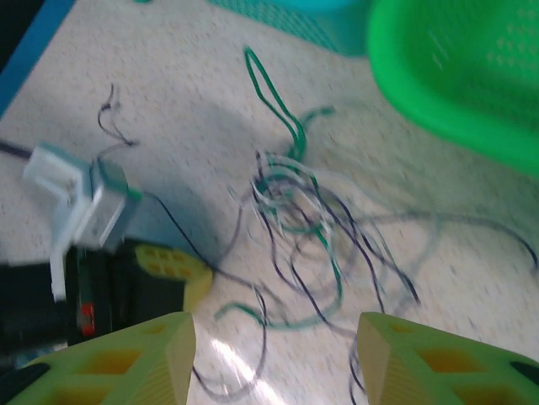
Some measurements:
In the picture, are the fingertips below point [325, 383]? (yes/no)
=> no
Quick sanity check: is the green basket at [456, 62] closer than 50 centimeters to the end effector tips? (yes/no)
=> yes
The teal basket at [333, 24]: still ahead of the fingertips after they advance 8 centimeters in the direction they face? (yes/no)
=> yes
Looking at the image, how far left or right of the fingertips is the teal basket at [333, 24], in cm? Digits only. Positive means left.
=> -3.6
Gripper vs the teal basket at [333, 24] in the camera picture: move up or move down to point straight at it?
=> up
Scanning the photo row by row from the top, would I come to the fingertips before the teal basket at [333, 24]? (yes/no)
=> no
